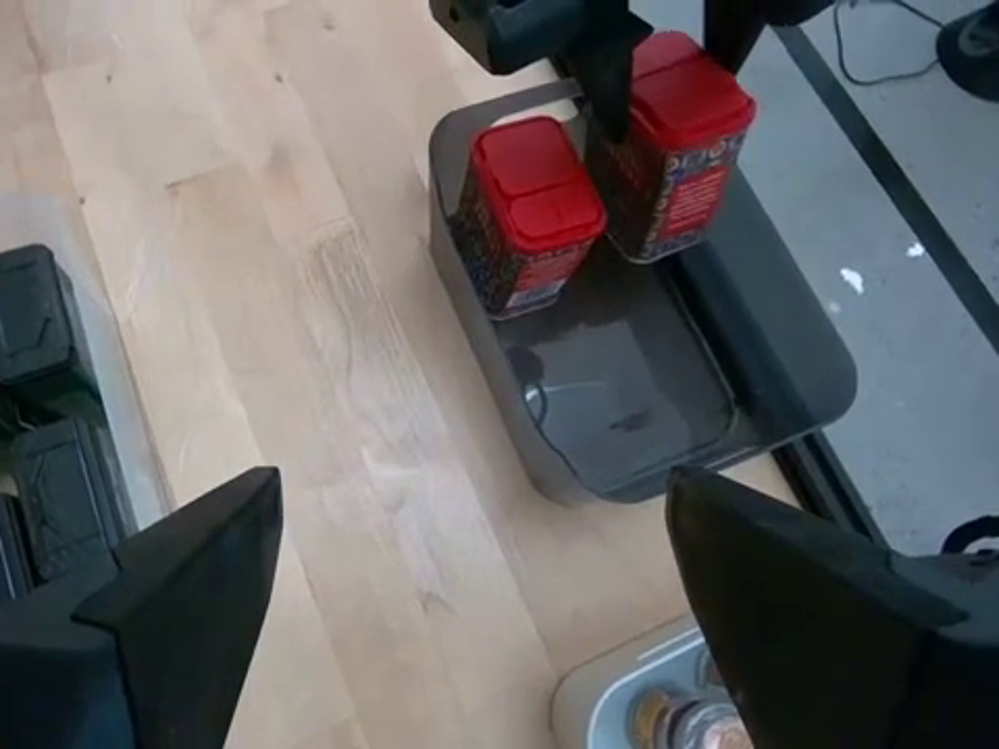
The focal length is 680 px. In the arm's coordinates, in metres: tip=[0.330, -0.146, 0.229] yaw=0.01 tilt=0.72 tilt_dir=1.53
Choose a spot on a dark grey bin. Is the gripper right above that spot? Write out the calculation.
Dark grey bin: at (716, 396)
Going straight down, the gripper lands at: (411, 583)
Offset right in the picture: about 0.168 m
Offset up in the picture: about 0.098 m
Picture right, in the arm's axes = (cos(yaw), sin(yaw)) = (cos(0.01), sin(0.01)) = (1.000, 0.010)
Picture up, in the arm's axes = (-sin(yaw), cos(yaw)) = (-0.010, 1.000)
Move = offset right * picture right + offset up * picture up = 0.168 * (1.000, 0.010) + 0.098 * (-0.010, 1.000) = (0.167, 0.100) m
Goal = tip + move = (0.330, -0.146) + (0.167, 0.100) = (0.497, -0.046) m
Distance to move = sqrt(0.167^2 + 0.100^2) = 0.195 m
Lined up (within 0.02 m)? 0.195 >= 0.02, so no
